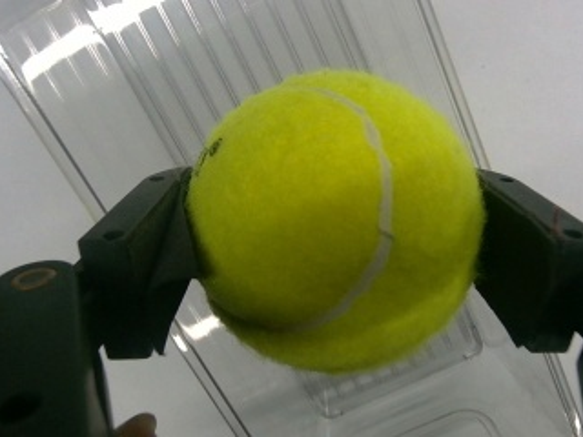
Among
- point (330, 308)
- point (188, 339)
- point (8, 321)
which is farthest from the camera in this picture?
point (188, 339)

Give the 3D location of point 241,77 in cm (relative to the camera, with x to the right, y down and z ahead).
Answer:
(-2.0, -5.8, 16.4)

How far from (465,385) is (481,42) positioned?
167mm

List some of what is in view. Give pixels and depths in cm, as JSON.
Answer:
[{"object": "yellow tennis ball", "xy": [332, 219], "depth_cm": 7.7}]

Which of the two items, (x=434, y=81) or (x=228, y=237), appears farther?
(x=434, y=81)

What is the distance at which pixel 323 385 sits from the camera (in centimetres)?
20.1

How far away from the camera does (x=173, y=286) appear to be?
0.285ft

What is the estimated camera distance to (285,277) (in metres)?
0.08

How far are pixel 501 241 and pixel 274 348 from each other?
59mm

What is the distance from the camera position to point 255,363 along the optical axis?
19.7 cm

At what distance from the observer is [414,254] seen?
80 millimetres

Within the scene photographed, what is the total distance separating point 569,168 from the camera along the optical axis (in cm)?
17.5

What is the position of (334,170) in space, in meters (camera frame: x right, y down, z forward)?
(0.008, -0.009, 0.077)

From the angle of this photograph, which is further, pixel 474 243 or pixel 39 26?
pixel 39 26

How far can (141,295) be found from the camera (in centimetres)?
7.8

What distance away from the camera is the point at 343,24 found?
159mm

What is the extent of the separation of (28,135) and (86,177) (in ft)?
0.09

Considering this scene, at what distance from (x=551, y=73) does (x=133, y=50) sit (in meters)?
0.18
